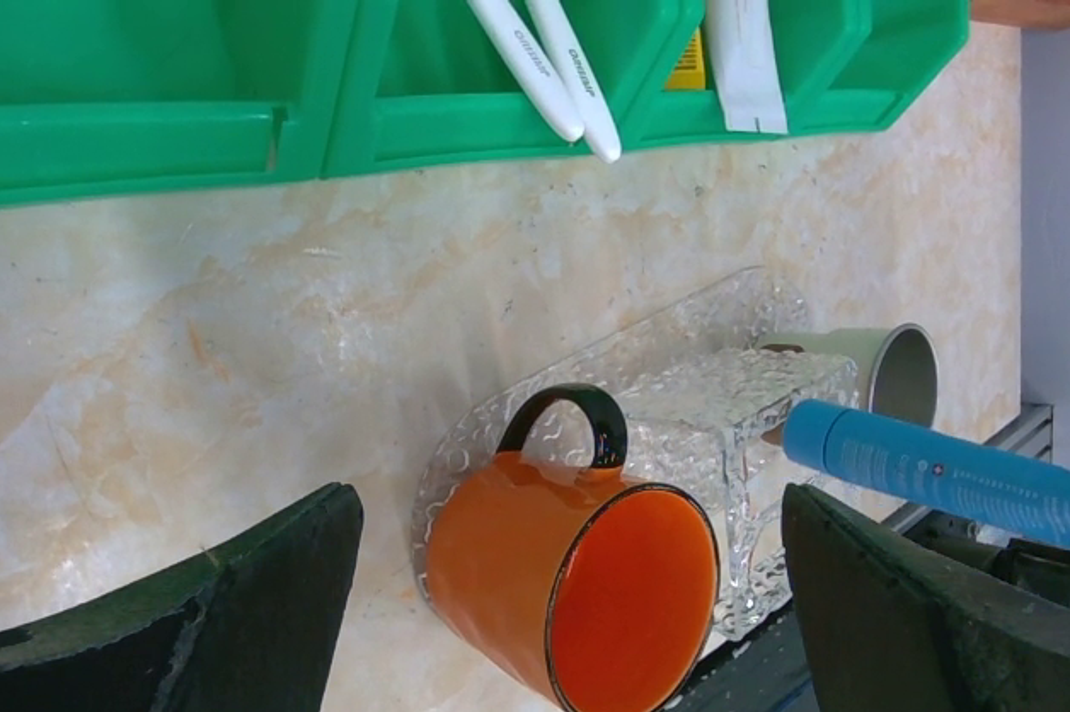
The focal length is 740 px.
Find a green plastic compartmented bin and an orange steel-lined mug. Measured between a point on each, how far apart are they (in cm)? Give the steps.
Green plastic compartmented bin: at (70, 118), depth ≈ 17.2 cm
Orange steel-lined mug: at (617, 566), depth ≈ 29.6 cm
Gap across the image ≈ 19.1 cm
Depth gap = 29.6 - 17.2 = 12.4 cm
Total distance = sqrt(gap across the image^2 + depth gap^2) = sqrt(19.1^2 + 12.4^2) = 22.8 cm
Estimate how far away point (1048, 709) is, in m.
0.067
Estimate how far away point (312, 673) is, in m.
0.123
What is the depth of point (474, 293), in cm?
30.7
